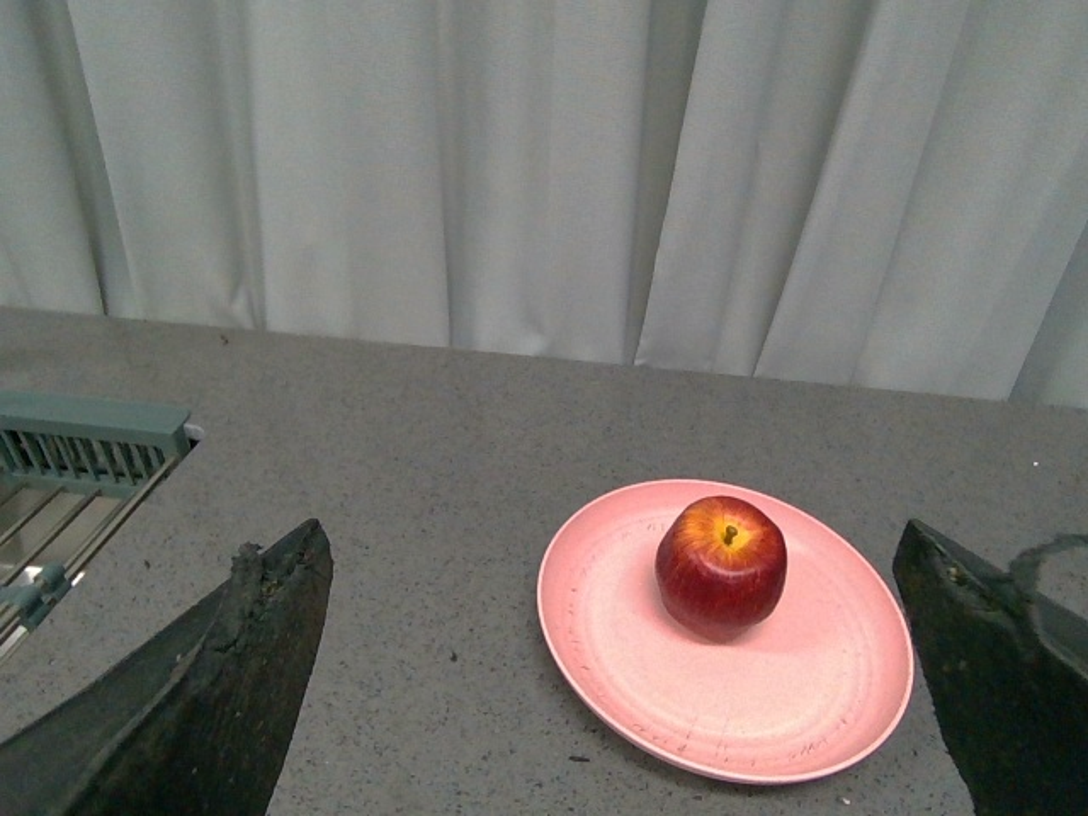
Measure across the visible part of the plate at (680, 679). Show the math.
True span ≈ 22.4 cm
Edge pixels: (549, 544), (900, 719)
Apparent span = √((900 − 549)² + (719 − 544)²) = 392 px
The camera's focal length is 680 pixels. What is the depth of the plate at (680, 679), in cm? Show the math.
Distance = focal length × true span / apparent span = 680 × 22.4 / 392 = 38.9 cm
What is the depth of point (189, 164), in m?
0.673
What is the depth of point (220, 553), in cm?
48.0
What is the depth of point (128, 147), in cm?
66.0
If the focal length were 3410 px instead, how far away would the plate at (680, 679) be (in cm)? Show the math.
Distance = focal length × true span / apparent span = 3410 × 22.4 / 392 = 194.9 cm
